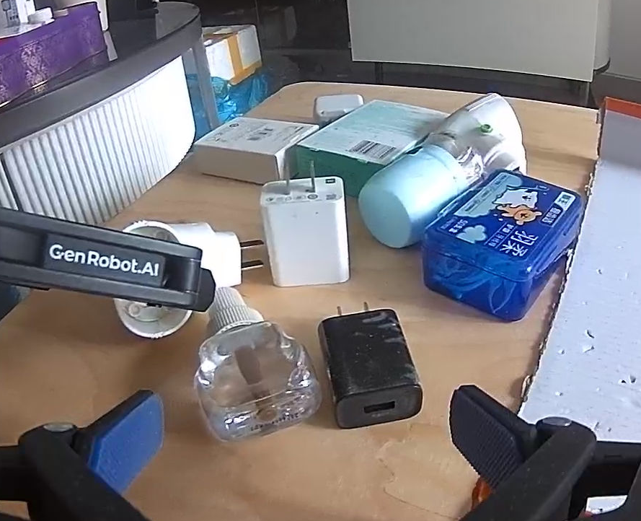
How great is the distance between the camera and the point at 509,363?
226mm

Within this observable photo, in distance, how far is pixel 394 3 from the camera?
1171 mm

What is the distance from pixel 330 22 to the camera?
1564 mm

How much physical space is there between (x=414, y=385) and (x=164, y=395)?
11.1cm

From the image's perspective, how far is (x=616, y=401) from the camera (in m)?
0.197

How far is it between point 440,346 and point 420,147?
0.399 ft

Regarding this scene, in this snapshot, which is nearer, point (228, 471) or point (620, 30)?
point (228, 471)

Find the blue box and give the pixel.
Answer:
[505,242]

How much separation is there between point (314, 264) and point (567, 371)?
0.444 feet

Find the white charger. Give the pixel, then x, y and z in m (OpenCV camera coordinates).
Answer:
(304,234), at (-0.008, -0.013, 0.269)

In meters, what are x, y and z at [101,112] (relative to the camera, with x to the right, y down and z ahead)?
(-0.272, -0.185, 0.620)

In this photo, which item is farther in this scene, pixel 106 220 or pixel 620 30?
pixel 620 30

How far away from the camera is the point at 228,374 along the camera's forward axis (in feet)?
0.649

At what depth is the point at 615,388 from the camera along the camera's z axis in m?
0.202

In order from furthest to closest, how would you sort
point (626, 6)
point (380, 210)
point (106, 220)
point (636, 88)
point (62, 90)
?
point (636, 88), point (626, 6), point (106, 220), point (62, 90), point (380, 210)

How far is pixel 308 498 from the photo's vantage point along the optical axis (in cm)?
18.9

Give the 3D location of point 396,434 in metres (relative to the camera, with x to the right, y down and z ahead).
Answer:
(0.031, 0.069, 0.207)

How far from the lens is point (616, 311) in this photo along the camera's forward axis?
23.8cm

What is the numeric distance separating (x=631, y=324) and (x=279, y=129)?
279mm
